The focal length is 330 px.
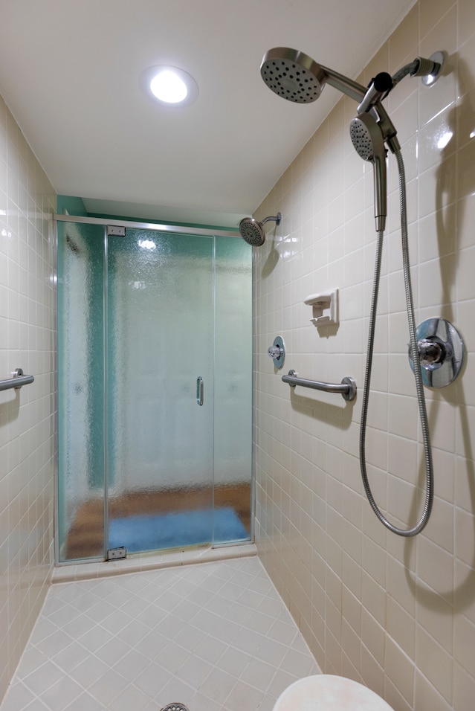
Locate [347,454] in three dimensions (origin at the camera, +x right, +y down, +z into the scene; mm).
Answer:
(373, 333, 1119)

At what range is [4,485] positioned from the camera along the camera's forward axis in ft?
3.81

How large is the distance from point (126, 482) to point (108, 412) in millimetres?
446

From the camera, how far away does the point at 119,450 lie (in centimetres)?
202

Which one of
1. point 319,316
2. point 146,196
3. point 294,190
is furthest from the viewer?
point 146,196

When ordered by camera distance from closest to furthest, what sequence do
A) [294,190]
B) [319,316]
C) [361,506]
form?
[361,506]
[319,316]
[294,190]

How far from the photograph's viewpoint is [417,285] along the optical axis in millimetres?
822

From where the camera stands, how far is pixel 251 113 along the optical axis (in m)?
1.25

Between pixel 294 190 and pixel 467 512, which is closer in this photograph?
pixel 467 512

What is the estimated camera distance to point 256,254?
83.3 inches

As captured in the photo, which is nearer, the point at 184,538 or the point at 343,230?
the point at 343,230

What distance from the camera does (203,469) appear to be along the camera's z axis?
2.13m

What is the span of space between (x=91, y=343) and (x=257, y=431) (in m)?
1.15

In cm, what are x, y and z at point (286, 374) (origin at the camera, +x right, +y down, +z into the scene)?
(24, 9, 165)

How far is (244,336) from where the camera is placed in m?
2.19

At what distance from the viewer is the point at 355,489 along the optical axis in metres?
1.07

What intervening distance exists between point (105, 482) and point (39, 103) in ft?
6.10

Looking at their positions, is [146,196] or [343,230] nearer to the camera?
[343,230]

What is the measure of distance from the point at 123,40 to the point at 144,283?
1.20 metres

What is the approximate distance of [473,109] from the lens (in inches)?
26.8

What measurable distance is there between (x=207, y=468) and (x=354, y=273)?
61.4 inches

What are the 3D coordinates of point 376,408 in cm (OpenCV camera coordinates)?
(41, 16, 98)

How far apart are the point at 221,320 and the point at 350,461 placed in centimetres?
129
